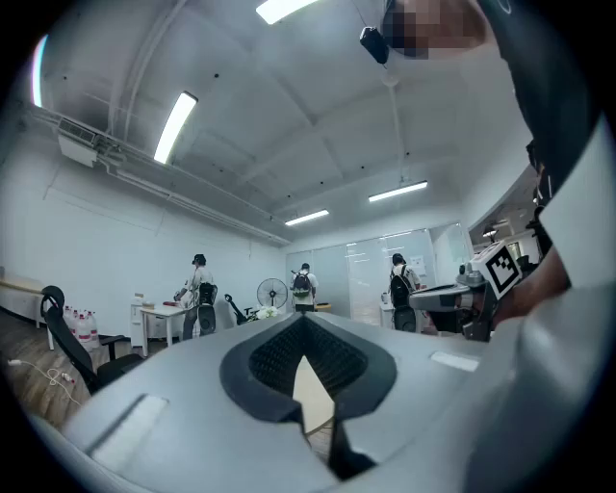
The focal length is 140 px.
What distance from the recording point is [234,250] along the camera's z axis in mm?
3764

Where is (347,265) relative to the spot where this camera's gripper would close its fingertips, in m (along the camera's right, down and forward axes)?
(1.217, 0.535, 3.970)

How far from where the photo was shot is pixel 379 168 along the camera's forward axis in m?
2.993

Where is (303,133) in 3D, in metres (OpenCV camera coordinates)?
(-0.036, -2.087, 2.313)

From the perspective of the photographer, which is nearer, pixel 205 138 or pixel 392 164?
pixel 205 138

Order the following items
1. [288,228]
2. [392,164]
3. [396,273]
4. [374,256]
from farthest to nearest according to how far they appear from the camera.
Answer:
1. [288,228]
2. [374,256]
3. [392,164]
4. [396,273]

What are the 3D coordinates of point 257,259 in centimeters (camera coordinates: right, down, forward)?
(-151.4, 45.6, 441.6)

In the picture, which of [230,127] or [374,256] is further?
[374,256]

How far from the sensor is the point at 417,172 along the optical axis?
2.920 metres

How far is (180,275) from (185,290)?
65.5cm

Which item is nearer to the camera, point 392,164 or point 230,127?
point 230,127

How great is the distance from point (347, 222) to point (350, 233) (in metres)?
0.357

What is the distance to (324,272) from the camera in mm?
4411

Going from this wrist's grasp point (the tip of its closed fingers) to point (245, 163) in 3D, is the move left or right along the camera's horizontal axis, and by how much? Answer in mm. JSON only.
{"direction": "left", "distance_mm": 1327}

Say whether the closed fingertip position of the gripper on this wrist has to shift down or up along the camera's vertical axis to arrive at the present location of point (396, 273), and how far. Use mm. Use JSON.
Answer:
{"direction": "down", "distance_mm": 380}

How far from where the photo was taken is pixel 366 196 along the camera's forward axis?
4.004m

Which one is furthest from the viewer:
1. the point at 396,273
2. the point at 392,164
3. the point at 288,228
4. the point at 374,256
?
the point at 288,228

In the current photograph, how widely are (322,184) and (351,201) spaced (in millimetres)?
1147

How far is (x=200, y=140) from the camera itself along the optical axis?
80.60 inches

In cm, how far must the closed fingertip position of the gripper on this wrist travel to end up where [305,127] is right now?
306.0

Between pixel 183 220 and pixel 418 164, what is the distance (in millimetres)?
5483

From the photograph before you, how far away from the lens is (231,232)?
12.448ft

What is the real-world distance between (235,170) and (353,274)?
4067 millimetres

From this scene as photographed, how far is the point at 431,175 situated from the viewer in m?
2.923

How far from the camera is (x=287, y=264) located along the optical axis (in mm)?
5222

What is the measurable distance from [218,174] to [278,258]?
3.355m

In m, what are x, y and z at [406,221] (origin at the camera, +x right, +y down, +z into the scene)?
(2.733, -0.626, 3.437)
